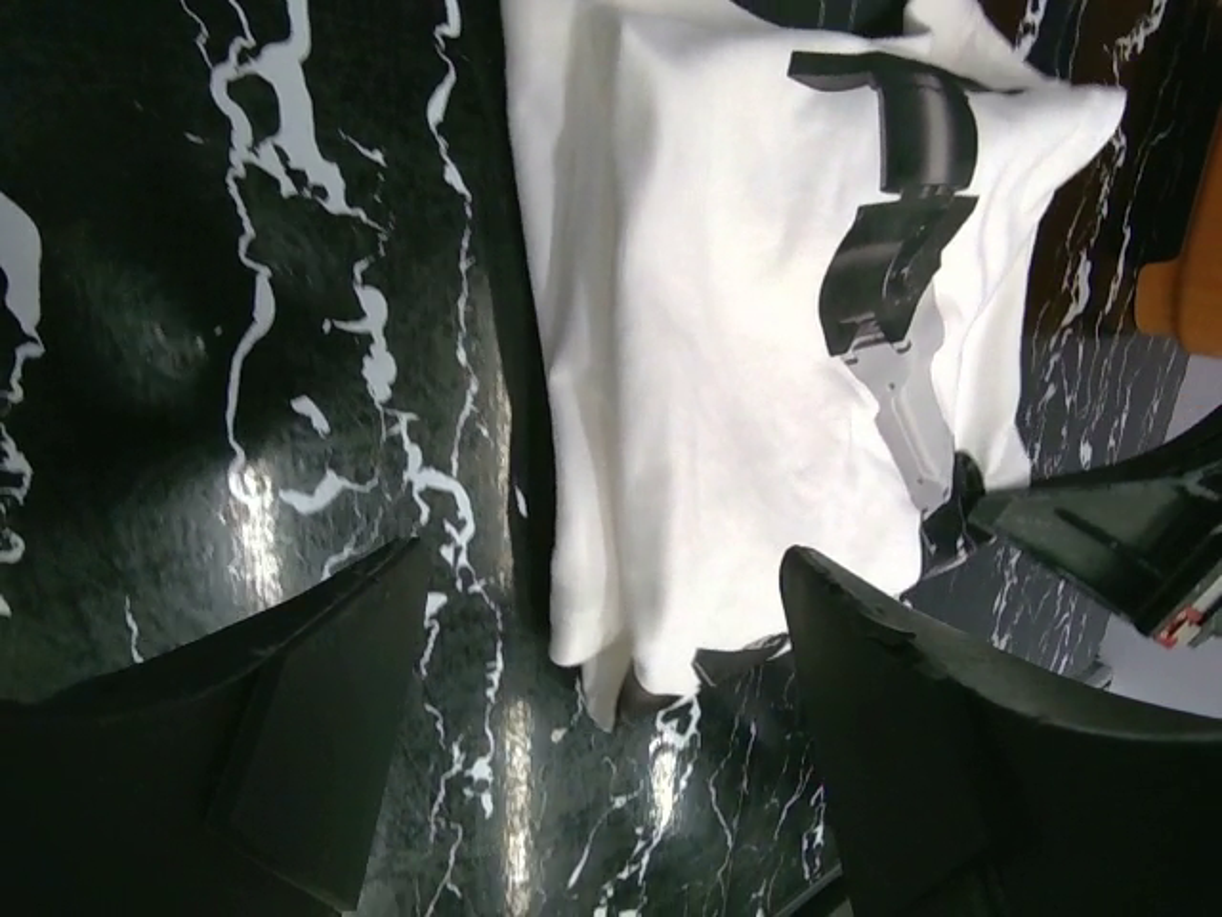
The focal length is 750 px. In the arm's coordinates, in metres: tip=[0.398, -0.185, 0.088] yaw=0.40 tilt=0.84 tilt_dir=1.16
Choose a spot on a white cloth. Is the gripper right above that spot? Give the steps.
White cloth: at (694, 186)
Going straight down, the gripper lands at: (432, 464)
Gap right in the image ≈ 0.059 m
Gap up in the image ≈ 0.073 m
Image right, in the arm's axes = (cos(yaw), sin(yaw)) = (cos(0.40), sin(0.40)) = (0.921, 0.389)
Image up, in the arm's axes = (-sin(yaw), cos(yaw)) = (-0.389, 0.921)
Move = gap right × image right + gap up × image up = 0.059 × (0.921, 0.389) + 0.073 × (-0.389, 0.921) = (0.026, 0.090) m
Goal = tip + move = (0.398, -0.185) + (0.026, 0.090) = (0.424, -0.095) m
Length of the move = √(0.026² + 0.090²) = 0.094 m
Lined up (within 0.02 m)? 0.094 ≥ 0.02, so no
